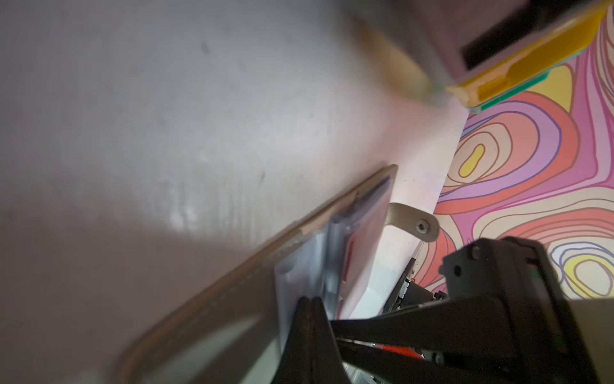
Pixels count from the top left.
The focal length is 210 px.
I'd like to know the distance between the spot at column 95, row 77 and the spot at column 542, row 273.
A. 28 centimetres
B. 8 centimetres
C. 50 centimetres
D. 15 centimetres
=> D.
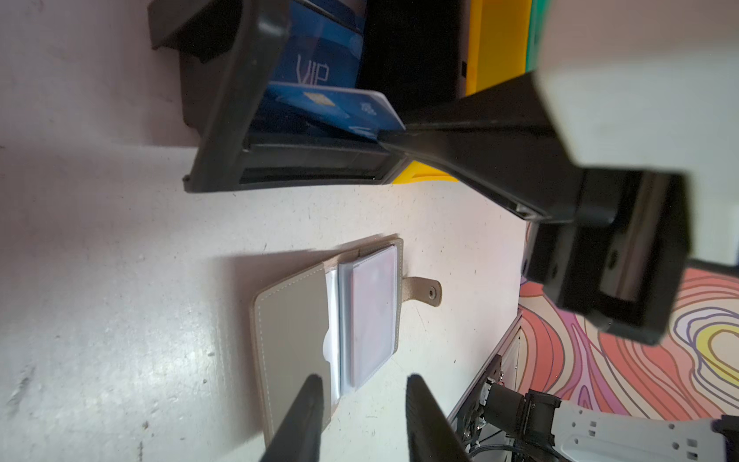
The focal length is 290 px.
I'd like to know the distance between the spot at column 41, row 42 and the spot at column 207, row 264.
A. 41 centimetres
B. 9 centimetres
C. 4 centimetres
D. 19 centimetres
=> B.
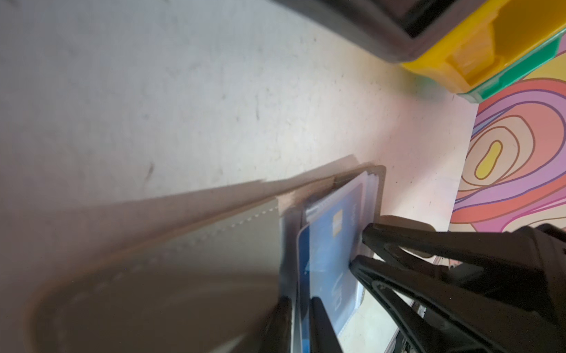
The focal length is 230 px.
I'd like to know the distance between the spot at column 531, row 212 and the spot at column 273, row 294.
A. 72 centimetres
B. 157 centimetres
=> A.
